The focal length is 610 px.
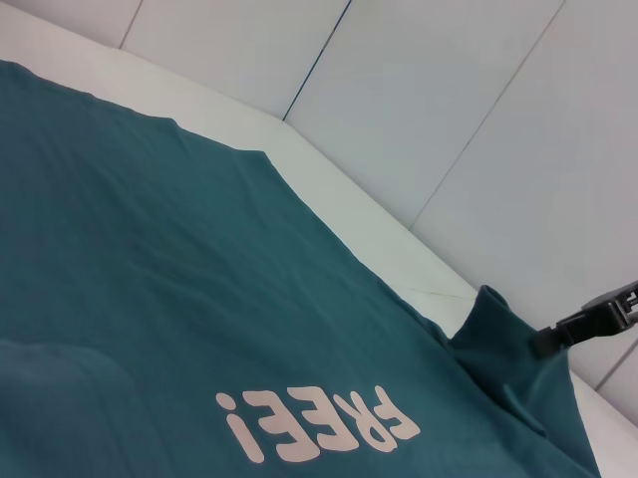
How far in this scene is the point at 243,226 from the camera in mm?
594

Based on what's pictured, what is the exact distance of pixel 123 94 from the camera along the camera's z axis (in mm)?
756

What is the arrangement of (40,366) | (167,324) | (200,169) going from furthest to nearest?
(200,169)
(167,324)
(40,366)

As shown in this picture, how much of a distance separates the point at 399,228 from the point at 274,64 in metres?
0.398

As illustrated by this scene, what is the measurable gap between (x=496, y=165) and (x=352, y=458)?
2.166 ft

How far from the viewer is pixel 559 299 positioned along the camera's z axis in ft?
2.800

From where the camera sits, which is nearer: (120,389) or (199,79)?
(120,389)

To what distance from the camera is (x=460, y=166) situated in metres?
0.964

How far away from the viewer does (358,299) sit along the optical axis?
23.47 inches

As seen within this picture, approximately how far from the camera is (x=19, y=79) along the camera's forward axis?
1.907 feet

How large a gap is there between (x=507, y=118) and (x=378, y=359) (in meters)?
0.555

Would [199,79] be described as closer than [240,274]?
No

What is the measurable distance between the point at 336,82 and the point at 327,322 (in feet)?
2.380

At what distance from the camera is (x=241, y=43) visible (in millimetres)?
1058

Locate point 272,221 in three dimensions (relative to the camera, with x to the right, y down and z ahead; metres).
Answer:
(-0.043, -0.023, 0.651)

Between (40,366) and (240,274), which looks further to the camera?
(240,274)

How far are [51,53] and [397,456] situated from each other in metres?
0.615

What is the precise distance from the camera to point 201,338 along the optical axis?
1.272ft

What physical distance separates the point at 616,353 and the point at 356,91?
60.7cm

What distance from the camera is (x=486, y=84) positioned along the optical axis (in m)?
0.941

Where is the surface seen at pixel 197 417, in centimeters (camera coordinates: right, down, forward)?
(-6.0, 9.2, 32.1)

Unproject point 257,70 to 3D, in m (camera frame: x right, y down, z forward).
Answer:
(-0.099, -0.315, 1.108)

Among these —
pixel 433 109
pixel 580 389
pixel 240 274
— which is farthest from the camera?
pixel 433 109
